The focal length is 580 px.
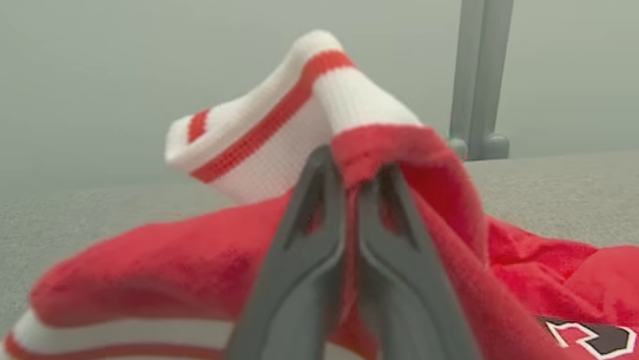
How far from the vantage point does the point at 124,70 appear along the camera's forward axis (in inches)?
27.97

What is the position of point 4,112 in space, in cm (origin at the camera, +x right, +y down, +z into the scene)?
(-39.2, -8.4, 71.7)

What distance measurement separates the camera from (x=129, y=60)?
705mm

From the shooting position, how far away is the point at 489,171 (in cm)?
49.5

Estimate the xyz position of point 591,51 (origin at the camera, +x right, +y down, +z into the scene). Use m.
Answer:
(0.379, -0.179, 0.784)

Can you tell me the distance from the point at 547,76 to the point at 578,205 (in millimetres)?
423

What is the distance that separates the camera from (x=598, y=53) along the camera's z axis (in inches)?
30.99

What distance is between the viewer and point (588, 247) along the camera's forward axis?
352mm

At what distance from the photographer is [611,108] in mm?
835

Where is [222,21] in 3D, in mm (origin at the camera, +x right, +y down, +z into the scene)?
(-119, -194, 696)

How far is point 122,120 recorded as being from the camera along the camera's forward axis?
74.3cm

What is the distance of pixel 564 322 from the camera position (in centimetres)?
29.5

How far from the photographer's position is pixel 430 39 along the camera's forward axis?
74.1cm

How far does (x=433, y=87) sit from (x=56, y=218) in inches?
20.19
